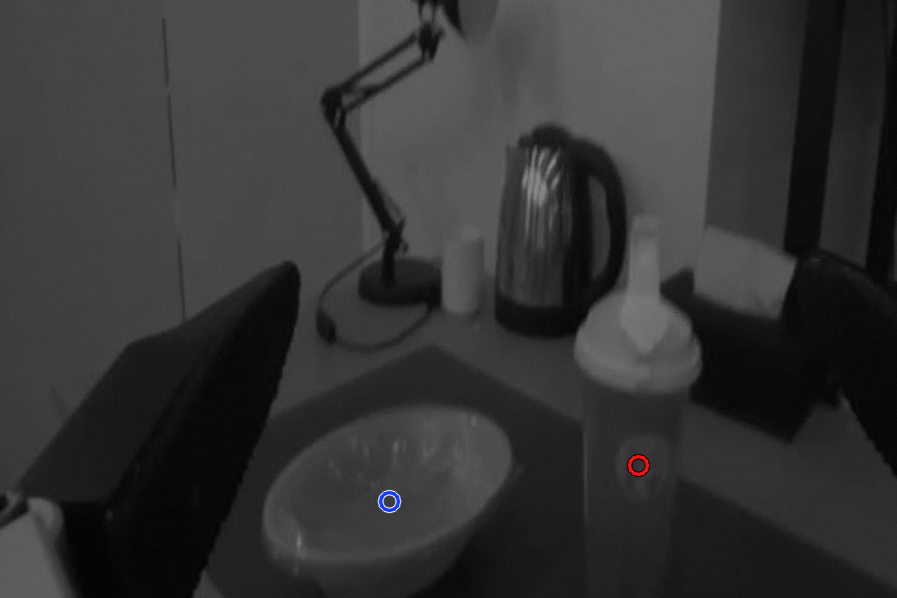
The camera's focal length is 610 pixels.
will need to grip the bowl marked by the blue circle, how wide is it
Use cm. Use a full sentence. The real width of the bowl marked by the blue circle is roughly 15.3cm.
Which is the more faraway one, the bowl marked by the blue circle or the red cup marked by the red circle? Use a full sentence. From the camera's viewpoint, the farther of the bowl marked by the blue circle and the red cup marked by the red circle is the bowl.
